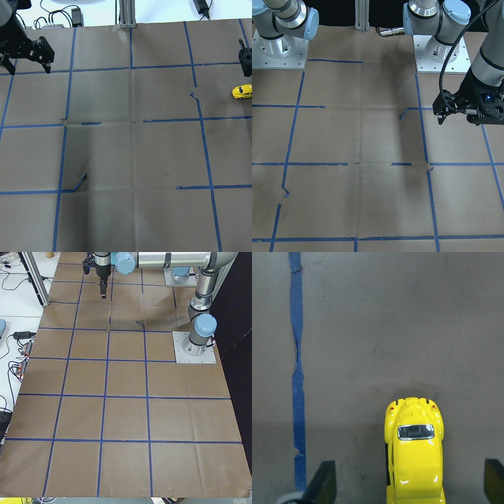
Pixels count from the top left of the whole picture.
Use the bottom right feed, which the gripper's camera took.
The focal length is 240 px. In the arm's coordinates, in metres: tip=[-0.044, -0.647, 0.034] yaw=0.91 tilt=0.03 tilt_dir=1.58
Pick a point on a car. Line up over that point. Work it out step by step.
Car: at (415, 462)
Where the gripper would land: (409, 467)
Gap right in the picture ≈ 0.002 m
Gap up in the picture ≈ 0.007 m
Picture right, in the arm's axes = (cos(yaw), sin(yaw)) = (cos(0.91), sin(0.91)) = (0.614, 0.790)
Picture up, in the arm's axes = (-sin(yaw), cos(yaw)) = (-0.790, 0.614)
Move = gap right * picture right + gap up * picture up = 0.002 * (0.614, 0.790) + 0.007 * (-0.790, 0.614) = (-0.004, 0.006) m
Goal = tip + move = (-0.044, -0.647) + (-0.004, 0.006) = (-0.048, -0.641) m
Length of the move = sqrt((-0.004)^2 + 0.006^2) = 0.007 m
Lined up already (within 0.02 m)? 0.007 < 0.02, so yes
